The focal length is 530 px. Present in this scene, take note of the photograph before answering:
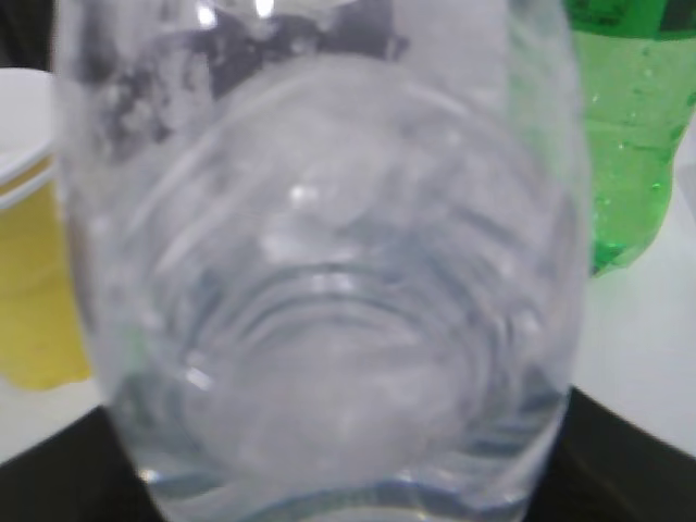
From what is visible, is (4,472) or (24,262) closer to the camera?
(4,472)

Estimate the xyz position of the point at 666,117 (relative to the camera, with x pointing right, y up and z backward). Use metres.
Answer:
(0.085, 0.033, -0.145)

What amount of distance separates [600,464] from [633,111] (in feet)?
0.358

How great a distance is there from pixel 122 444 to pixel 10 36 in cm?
20.7

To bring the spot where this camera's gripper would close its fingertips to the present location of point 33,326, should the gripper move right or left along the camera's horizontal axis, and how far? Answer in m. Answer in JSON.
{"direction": "left", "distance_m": 0.085}

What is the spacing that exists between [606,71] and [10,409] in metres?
0.194

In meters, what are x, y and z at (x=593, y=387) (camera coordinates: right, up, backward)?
(0.069, -0.041, -0.152)

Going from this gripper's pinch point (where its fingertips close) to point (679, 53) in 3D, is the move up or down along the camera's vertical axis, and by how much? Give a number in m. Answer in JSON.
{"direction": "up", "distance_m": 0.071}

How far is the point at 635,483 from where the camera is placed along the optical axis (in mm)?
60

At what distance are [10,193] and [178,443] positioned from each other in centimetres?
7.6

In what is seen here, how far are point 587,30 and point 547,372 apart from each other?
95 mm

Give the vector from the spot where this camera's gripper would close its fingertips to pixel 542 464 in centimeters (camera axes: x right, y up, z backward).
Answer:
(2.5, -0.2, 5.4)

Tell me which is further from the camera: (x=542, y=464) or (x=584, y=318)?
(x=584, y=318)

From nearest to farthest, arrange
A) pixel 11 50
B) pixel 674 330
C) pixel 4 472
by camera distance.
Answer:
pixel 4 472, pixel 674 330, pixel 11 50

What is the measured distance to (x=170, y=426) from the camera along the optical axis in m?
0.077

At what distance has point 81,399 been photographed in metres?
0.163

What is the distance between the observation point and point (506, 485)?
82mm

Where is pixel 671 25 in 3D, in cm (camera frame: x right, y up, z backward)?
(7.5, 5.0, -12.5)

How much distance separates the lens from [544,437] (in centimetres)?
7.2

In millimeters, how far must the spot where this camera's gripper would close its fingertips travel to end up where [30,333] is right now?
91

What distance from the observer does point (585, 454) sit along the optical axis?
0.068 meters

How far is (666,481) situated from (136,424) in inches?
2.67

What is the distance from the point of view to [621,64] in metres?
0.134

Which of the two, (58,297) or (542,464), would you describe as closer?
(542,464)

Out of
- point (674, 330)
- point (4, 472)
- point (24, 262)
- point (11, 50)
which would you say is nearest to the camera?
point (4, 472)

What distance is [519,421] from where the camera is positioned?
3.06 inches

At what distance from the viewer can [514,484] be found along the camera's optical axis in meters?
0.077
